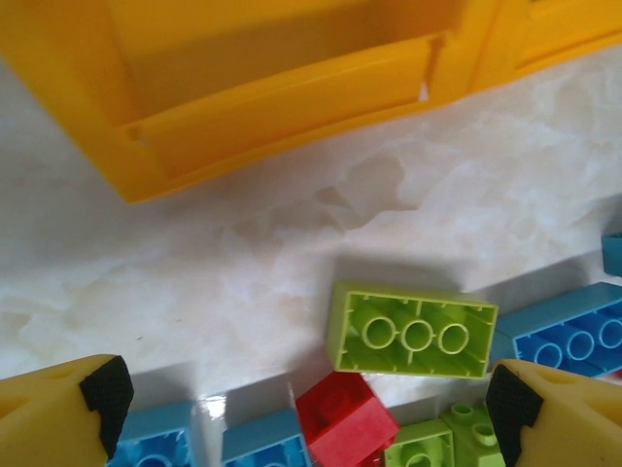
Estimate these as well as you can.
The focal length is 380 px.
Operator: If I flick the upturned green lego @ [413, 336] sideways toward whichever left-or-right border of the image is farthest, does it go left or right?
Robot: left
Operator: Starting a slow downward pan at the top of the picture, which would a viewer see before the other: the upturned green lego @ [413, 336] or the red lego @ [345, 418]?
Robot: the upturned green lego
